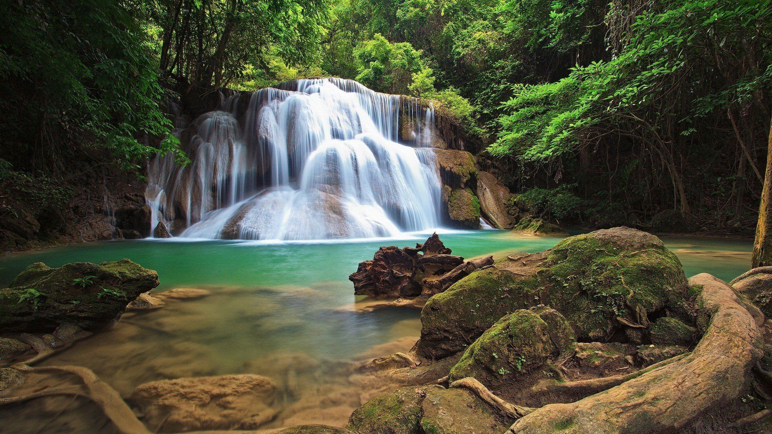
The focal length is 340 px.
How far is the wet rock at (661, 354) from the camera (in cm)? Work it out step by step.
Endpoints: (637, 364), (686, 348)
Real size ~ 29.5 cm
Size in pixels = sqrt((686 - 637)**2 + (364 - 348)**2) = 52 px
Depth = focal length * real size / size in pixels = 340 * 29.5 / 52 = 192.9 cm
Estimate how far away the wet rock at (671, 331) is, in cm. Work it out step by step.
Endpoints: (646, 331), (696, 331)
Real size ~ 31.5 cm
Size in pixels = 696 - 646 = 50 px
Depth = focal length * real size / size in pixels = 340 * 31.5 / 50 = 214.2 cm
